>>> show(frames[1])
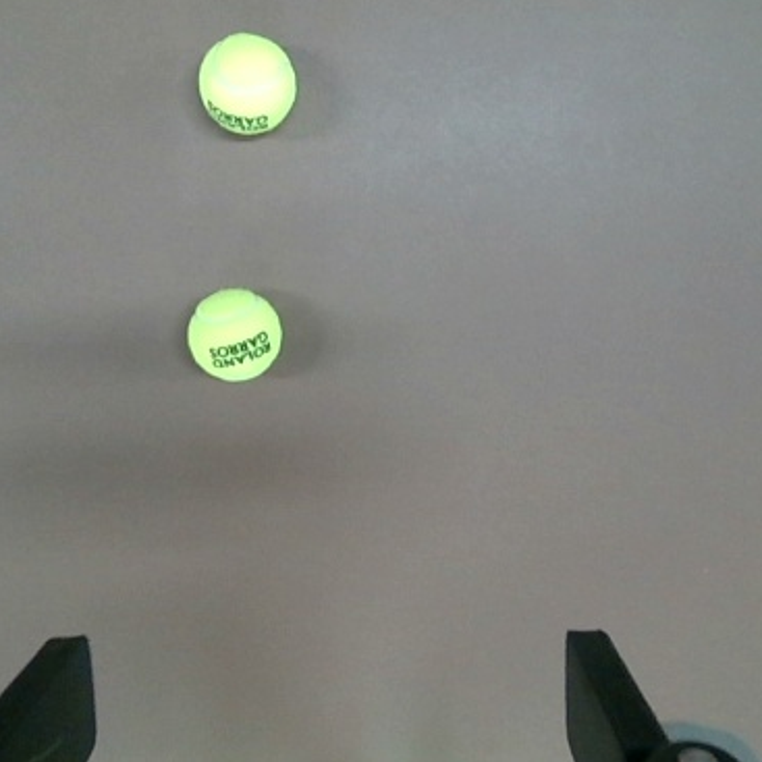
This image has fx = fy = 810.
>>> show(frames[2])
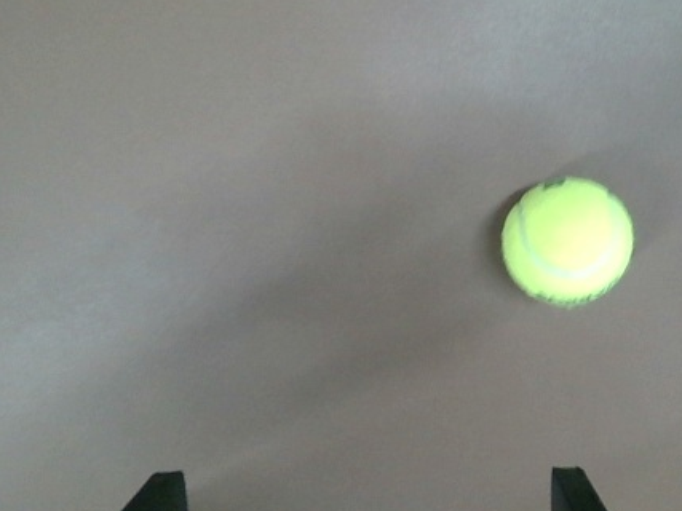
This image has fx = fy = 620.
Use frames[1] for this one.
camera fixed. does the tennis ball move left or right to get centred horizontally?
right
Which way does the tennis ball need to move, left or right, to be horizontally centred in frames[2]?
left
